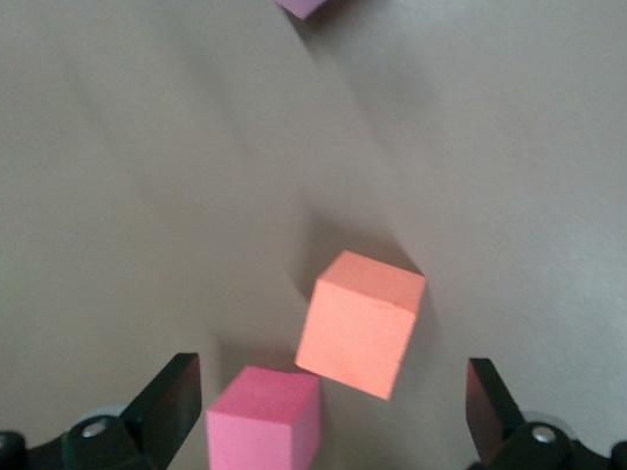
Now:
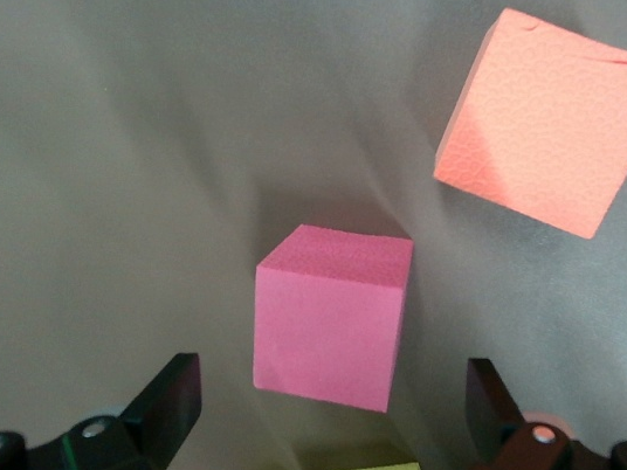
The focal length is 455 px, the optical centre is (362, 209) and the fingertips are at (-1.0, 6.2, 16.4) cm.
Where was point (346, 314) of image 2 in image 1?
[261, 440]
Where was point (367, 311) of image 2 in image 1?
[272, 439]
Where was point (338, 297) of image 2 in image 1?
[255, 430]
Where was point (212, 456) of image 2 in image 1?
out of view
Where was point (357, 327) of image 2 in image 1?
[268, 449]
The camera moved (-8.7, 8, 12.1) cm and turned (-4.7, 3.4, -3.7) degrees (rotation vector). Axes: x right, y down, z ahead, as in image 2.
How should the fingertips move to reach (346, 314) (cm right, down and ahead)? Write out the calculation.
In image 1: (261, 440)
Lens distortion: small
Corrected for the turn = (261, 440) rotated by (4.7, -3.4, 3.7) degrees = (223, 390)
Disparity in x = 223 − 346 = -123 px
Pixels from centre = 223 − 362 = -139 px
Depth = (focal length × move right − pixels from centre × move ahead) / disparity = (455 × (-8.7) − (-139) × 12.1) / (-123) = (-3958.5 − (-1681.9)) / (-123) = -2276.6 / (-123) = 18.5 cm
Right of the camera = (x − centre x) × depth / focal length = (346 − 362) × 18.5 / 455 = -0.7 cm
Down from the camera = (y − centre y) × depth / focal length = (314 − 209) × 18.5 / 455 = 4.3 cm
From the fingertips = (right, down, depth) − fingertips = (-0.7, 4.3, 18.5) − (-1.0, 6.2, 16.4) = (0.3, -1.9, 2.1) cm
Between the fingers? no
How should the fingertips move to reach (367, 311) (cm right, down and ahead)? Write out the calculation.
In image 1: (272, 439)
Lens distortion: small
Corrected for the turn = (272, 439) rotated by (4.7, -3.4, 3.7) degrees = (234, 390)
Disparity in x = 234 − 367 = -133 px
Pixels from centre = 234 − 362 = -128 px
Depth = (focal length × move right − pixels from centre × move ahead) / disparity = (455 × (-8.7) − (-128) × 12.1) / (-133) = (-3958.5 − (-1548.8)) / (-133) = -2409.7 / (-133) = 18.1 cm
Right of the camera = (x − centre x) × depth / focal length = (367 − 362) × 18.1 / 455 = 0.2 cm
Down from the camera = (y − centre y) × depth / focal length = (311 − 209) × 18.1 / 455 = 4.1 cm
From the fingertips = (right, down, depth) − fingertips = (0.2, 4.1, 18.1) − (-1.0, 6.2, 16.4) = (1.2, -2.1, 1.7) cm
Between the fingers? no
